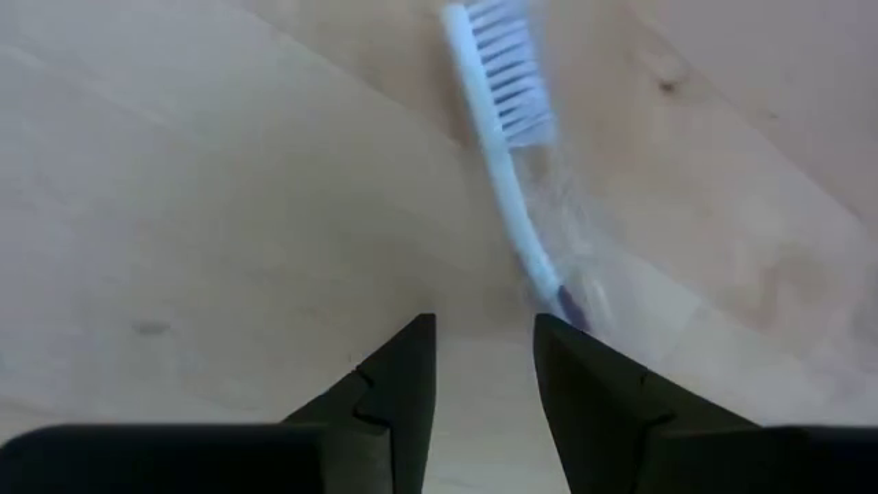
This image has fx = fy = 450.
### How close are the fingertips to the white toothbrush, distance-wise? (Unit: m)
The Euclidean distance from the gripper fingertips to the white toothbrush is 0.070 m.

